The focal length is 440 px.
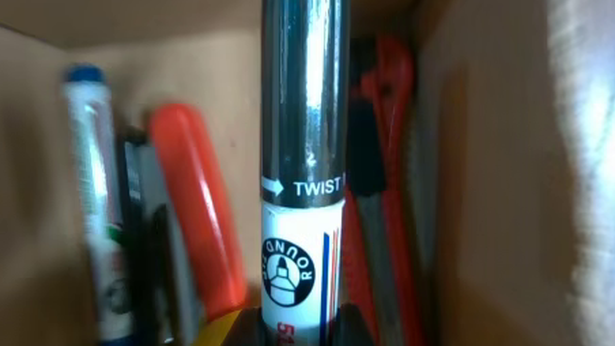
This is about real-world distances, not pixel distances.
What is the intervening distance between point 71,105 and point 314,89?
12.5 centimetres

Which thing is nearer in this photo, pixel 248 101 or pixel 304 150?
pixel 304 150

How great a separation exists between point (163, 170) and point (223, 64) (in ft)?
0.149

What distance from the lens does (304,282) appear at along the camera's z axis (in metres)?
0.075

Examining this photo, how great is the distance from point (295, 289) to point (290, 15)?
0.145ft

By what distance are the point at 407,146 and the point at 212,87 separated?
77mm

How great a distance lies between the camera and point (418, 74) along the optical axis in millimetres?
166

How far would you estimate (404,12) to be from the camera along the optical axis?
0.164 metres

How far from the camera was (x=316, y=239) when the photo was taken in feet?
0.243

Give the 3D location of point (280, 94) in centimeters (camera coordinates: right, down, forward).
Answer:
(-0.4, -1.2, 7.0)

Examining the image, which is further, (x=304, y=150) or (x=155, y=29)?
(x=155, y=29)

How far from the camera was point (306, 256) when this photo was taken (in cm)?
7.4

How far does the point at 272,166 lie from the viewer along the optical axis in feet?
0.240

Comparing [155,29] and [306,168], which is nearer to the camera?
[306,168]

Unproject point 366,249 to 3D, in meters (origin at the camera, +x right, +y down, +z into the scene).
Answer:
(0.022, 0.029, 0.170)

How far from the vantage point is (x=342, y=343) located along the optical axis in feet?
0.249

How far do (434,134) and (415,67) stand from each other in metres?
0.027

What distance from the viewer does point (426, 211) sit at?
16.8 cm

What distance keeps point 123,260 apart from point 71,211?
1.17 inches

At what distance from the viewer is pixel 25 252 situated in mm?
148

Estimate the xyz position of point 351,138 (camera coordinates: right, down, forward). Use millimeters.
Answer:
(16, -13, 164)
